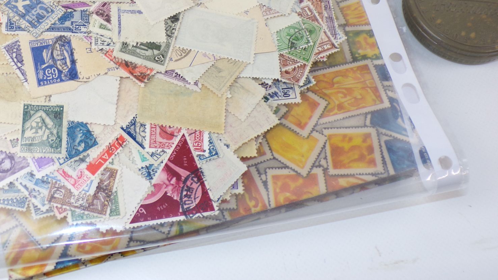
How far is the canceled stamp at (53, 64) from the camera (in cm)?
32.4
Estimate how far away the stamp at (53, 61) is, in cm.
32.4
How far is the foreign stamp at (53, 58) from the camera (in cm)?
32.4
